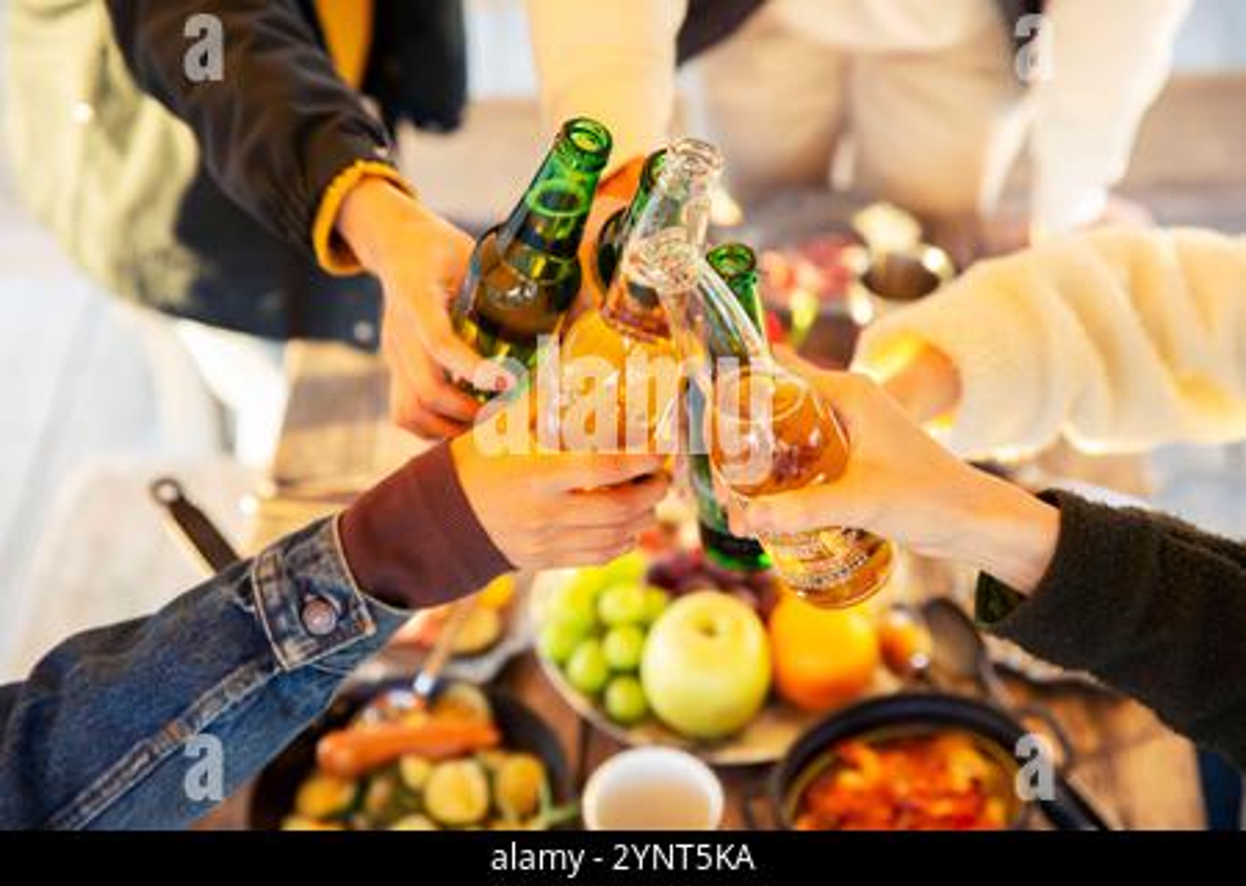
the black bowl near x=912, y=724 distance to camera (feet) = 4.6
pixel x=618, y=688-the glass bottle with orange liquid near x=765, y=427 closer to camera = glass bottle with orange liquid near x=765, y=427
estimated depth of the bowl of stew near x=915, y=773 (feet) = 4.6
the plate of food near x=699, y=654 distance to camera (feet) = 4.7
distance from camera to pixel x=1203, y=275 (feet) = 4.6
